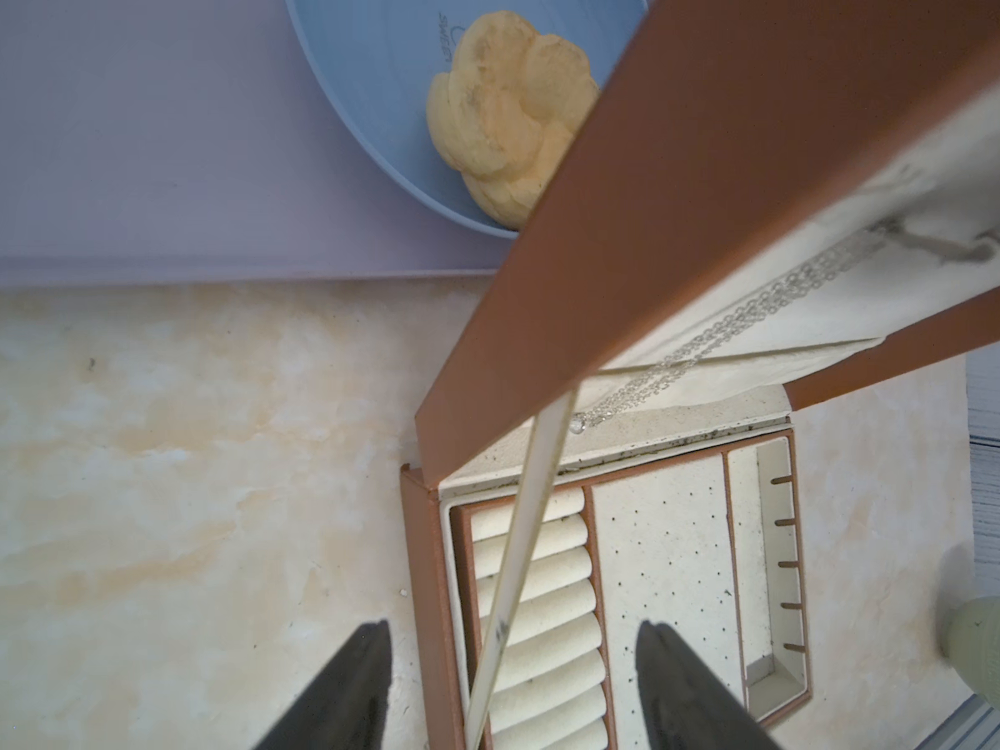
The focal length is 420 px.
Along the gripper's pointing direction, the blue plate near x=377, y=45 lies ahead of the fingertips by 0.187 meters.
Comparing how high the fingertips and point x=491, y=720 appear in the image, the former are higher.
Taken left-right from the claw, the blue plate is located 0.059 meters to the left.
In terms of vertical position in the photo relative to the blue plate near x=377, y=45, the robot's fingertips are further down.
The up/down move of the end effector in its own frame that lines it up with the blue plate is 0.137 meters up.
